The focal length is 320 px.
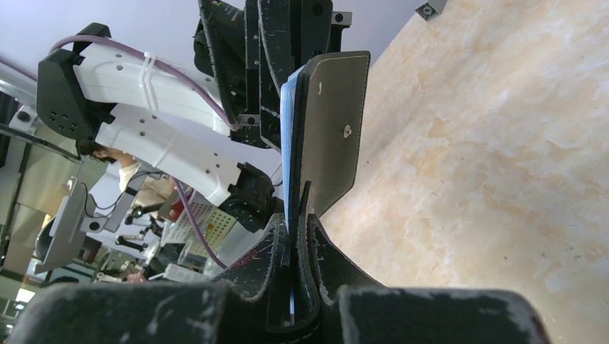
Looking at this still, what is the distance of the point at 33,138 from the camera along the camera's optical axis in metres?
0.669

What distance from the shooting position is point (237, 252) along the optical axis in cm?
81.4

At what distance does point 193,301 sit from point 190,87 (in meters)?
0.359

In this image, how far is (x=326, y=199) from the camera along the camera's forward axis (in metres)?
0.159

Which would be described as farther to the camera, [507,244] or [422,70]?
[422,70]

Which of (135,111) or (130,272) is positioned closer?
(135,111)

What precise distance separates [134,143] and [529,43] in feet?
1.594

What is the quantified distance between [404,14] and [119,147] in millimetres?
579

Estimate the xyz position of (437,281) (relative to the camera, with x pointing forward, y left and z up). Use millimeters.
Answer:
(280, -117, -97)

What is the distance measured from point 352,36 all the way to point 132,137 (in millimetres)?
477

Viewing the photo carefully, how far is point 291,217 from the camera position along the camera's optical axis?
4.74 inches

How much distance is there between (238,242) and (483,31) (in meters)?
0.703

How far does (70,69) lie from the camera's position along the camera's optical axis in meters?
0.349

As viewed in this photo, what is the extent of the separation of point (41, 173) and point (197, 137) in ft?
14.642

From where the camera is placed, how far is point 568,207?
21.8 cm

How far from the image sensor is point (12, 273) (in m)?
3.888

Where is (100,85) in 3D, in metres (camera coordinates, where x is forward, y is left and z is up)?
(0.365, 0.232, 0.099)

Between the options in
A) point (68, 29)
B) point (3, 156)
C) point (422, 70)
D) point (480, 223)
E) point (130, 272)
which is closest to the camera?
point (480, 223)

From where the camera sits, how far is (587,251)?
0.197 m

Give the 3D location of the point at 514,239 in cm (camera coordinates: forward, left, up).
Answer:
(24.0, -15.9, -5.1)

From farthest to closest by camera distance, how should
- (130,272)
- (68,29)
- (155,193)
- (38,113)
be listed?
(130,272)
(155,193)
(68,29)
(38,113)

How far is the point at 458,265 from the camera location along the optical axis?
27.0cm
